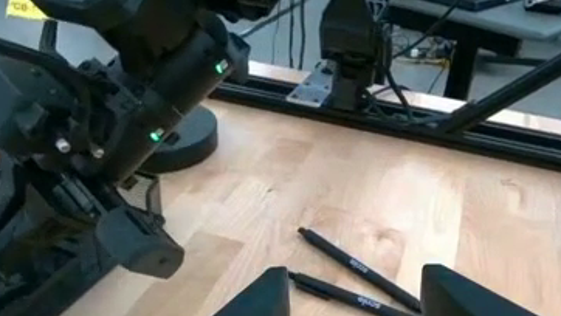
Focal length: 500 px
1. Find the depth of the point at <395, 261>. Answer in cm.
45
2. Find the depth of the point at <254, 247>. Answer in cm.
46
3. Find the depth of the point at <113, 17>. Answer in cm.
25
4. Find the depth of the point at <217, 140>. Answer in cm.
62
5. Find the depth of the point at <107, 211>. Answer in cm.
29
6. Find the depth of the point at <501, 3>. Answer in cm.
109
